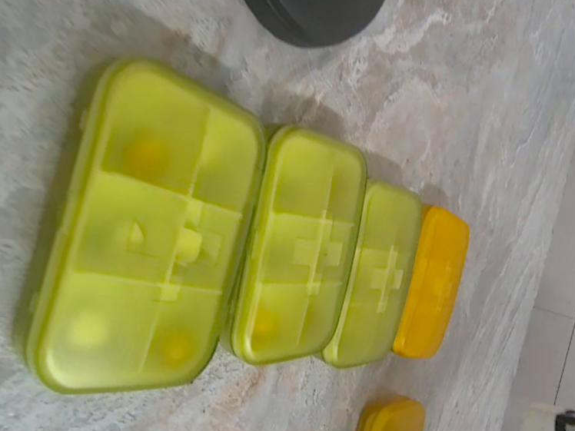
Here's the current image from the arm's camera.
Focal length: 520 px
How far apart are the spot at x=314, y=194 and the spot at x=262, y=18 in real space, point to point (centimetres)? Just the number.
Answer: 6.8
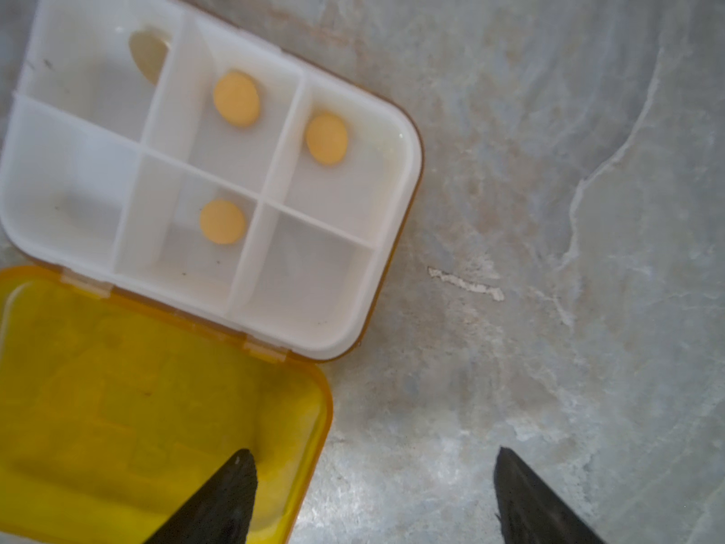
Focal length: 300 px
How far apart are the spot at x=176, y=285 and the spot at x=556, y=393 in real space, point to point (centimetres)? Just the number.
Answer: 13.1
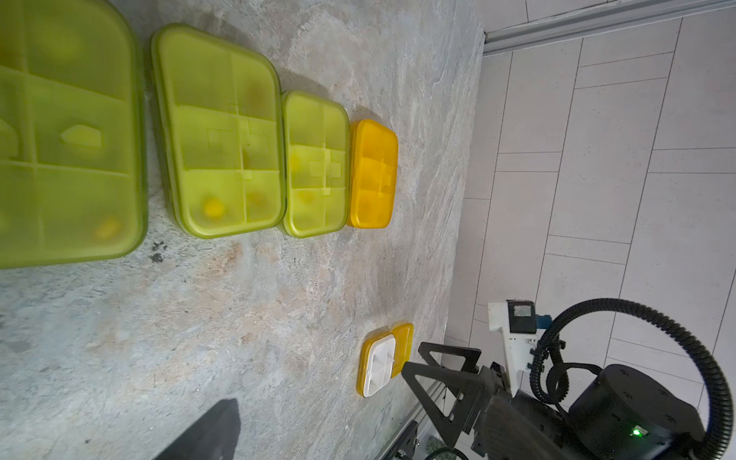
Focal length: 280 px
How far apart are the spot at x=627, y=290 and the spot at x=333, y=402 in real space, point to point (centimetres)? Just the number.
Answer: 55.8
